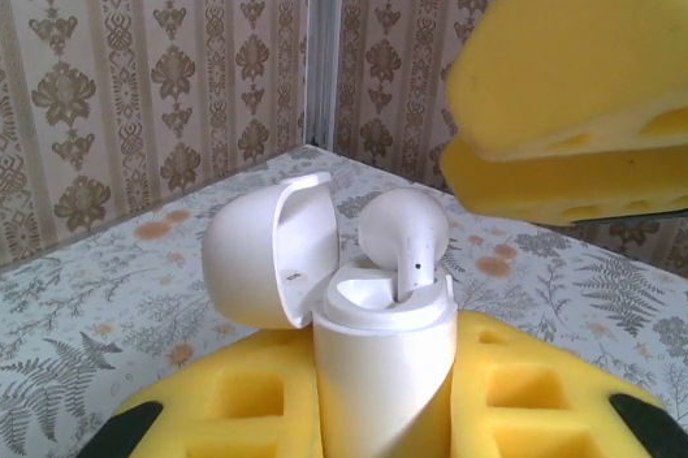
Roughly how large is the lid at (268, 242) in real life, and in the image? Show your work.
Physical span ≈ 1.9 cm
Edges: (261, 188), (281, 328)
Span in pixels = √((281 - 261)² + (328 - 188)²) = 141 px
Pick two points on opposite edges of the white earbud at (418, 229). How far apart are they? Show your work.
Physical span ≈ 1.4 cm
Edges: (373, 261), (444, 213)
Span in pixels = √((444 - 373)² + (261 - 213)²) = 86 px
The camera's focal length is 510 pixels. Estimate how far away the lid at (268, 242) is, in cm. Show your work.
Depth = focal length · physical span / span in pixels = 510 · 1.9 / 141 = 6.9 cm
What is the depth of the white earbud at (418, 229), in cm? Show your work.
Depth = focal length · physical span / span in pixels = 510 · 1.4 / 86 = 8.3 cm
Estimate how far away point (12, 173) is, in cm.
53.4
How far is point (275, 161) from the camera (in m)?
0.814
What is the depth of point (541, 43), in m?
0.066
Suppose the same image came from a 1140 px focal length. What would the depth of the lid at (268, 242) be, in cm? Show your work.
Depth = focal length · physical span / span in pixels = 1140 · 1.9 / 141 = 15.4 cm
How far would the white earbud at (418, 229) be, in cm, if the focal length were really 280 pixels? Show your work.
Depth = focal length · physical span / span in pixels = 280 · 1.4 / 86 = 4.6 cm
